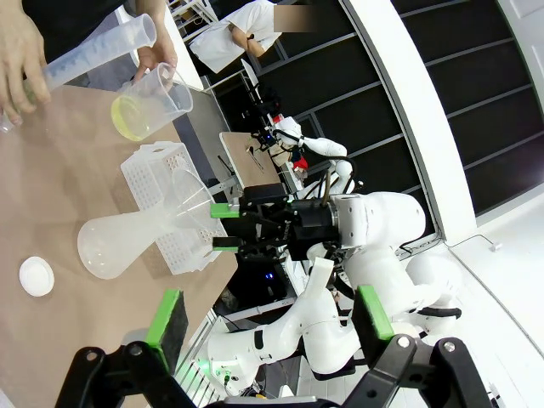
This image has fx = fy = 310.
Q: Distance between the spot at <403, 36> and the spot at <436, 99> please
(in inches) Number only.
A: 40.8
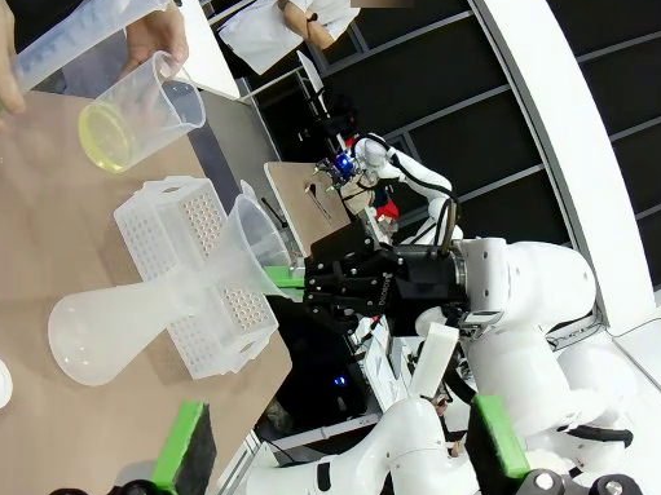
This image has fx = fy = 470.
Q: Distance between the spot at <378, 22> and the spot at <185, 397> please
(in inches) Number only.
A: 173.5
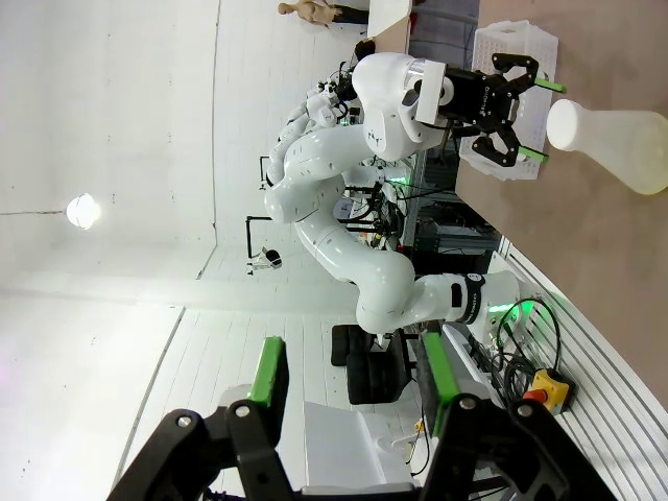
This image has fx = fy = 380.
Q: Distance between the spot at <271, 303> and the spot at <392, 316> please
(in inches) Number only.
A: 114.7
